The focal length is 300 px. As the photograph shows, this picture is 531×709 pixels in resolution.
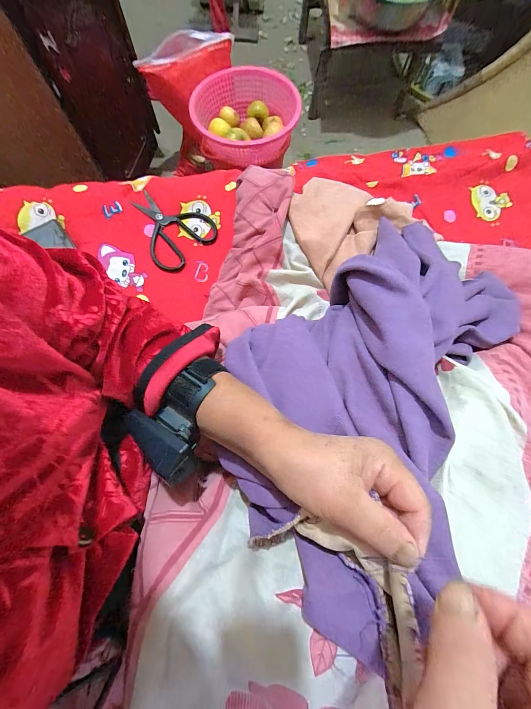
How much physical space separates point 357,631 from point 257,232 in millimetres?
473

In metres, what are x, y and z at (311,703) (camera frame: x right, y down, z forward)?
(0.031, 0.233, 0.198)

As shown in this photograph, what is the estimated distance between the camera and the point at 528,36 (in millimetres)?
1055

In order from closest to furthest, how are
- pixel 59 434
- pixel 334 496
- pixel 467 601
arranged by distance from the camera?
pixel 467 601 < pixel 334 496 < pixel 59 434

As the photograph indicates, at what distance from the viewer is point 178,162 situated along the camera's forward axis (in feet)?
3.852

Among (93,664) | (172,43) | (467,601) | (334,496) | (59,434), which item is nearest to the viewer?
(467,601)

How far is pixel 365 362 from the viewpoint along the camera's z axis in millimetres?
277

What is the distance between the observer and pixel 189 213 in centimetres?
51.9

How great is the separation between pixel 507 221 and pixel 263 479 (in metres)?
0.659

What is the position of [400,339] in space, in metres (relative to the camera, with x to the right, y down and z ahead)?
(0.118, -0.013, 0.260)

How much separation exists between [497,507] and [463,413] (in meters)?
0.081

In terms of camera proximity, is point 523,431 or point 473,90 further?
point 473,90

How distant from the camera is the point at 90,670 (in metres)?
0.255

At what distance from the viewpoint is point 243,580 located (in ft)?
0.713

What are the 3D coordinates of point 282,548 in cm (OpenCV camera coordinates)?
(1.4, 15.5, 23.7)

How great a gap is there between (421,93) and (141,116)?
1237 mm

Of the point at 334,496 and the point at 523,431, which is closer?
the point at 334,496

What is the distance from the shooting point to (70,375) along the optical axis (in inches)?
8.71

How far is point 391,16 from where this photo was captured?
3.198 feet

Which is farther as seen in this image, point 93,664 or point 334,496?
point 93,664

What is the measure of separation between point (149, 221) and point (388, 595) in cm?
58.3

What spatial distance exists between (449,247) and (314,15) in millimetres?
1557

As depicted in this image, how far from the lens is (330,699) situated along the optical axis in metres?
0.197
